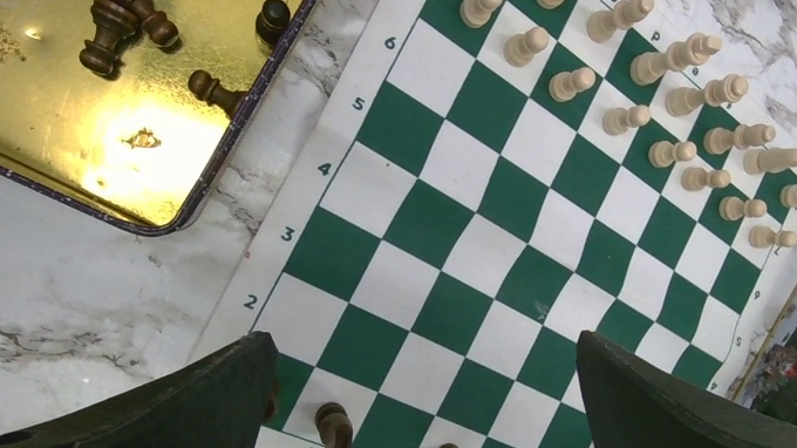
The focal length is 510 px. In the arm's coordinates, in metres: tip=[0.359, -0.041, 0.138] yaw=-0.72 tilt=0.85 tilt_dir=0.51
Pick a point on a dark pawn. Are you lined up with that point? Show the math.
Dark pawn: at (117, 22)
Going straight down, the gripper lands at: (347, 296)
Offset right in the picture ≈ -0.094 m
Offset up in the picture ≈ 0.116 m
Picture right, in the arm's axes = (cos(yaw), sin(yaw)) = (cos(-0.72), sin(-0.72)) = (0.752, -0.659)
Picture up, in the arm's axes = (-sin(yaw), cos(yaw)) = (0.659, 0.752)
Move = offset right * picture right + offset up * picture up = -0.094 * (0.752, -0.659) + 0.116 * (0.659, 0.752) = (0.006, 0.149) m
Goal = tip + move = (0.359, -0.041) + (0.006, 0.149) = (0.365, 0.108) m
Distance to move = sqrt(0.006^2 + 0.149^2) = 0.149 m
Lined up (within 0.02 m)? 0.149 >= 0.02, so no
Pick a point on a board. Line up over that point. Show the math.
Board: at (479, 231)
Going straight down, the gripper lands at: (347, 296)
Offset right in the picture ≈ 0.073 m
Offset up in the picture ≈ 0.033 m
Picture right, in the arm's axes = (cos(yaw), sin(yaw)) = (cos(-0.72), sin(-0.72)) = (0.752, -0.659)
Picture up, in the arm's axes = (-sin(yaw), cos(yaw)) = (0.659, 0.752)
Move = offset right * picture right + offset up * picture up = 0.073 * (0.752, -0.659) + 0.033 * (0.659, 0.752) = (0.077, -0.023) m
Goal = tip + move = (0.359, -0.041) + (0.077, -0.023) = (0.436, -0.064) m
Distance to move = sqrt(0.077^2 + (-0.023)^2) = 0.080 m
Lined up to begin with (within 0.02 m)? 0.080 >= 0.02, so no
